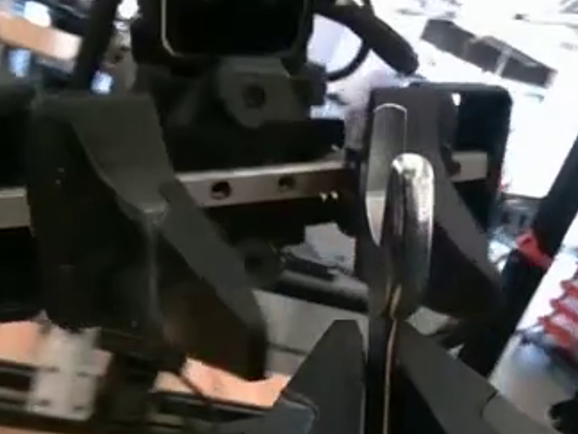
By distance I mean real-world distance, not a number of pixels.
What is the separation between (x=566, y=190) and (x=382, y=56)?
1.424 ft

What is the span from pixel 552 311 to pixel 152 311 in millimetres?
3846

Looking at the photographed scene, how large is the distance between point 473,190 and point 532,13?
4.788m

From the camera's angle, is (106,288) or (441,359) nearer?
(441,359)

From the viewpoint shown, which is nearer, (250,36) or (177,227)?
(177,227)

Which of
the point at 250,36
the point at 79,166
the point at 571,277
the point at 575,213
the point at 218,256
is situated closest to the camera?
the point at 218,256

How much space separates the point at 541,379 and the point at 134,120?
358.8 centimetres

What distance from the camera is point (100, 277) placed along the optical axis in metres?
0.143

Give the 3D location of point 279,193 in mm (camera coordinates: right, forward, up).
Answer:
(-3, 176, 7)

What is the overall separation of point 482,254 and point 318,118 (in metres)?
0.078

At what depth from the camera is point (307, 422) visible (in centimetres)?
6.5

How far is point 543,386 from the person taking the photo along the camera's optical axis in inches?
123.49

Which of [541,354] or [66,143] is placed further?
[541,354]

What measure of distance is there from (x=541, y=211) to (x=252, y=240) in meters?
0.488

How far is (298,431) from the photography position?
6.3cm

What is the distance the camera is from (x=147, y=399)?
1.891 feet

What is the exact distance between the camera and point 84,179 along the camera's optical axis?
0.135m

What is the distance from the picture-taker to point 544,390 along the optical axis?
3.088 m

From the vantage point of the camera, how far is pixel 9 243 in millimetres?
156

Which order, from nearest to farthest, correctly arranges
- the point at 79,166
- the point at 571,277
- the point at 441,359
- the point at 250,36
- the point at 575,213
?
the point at 441,359
the point at 79,166
the point at 250,36
the point at 575,213
the point at 571,277

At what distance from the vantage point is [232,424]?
61.3 centimetres

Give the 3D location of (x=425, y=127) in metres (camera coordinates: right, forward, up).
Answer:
(0.039, 0.163, 0.025)

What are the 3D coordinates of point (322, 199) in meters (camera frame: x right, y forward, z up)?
(0.011, 0.186, 0.006)
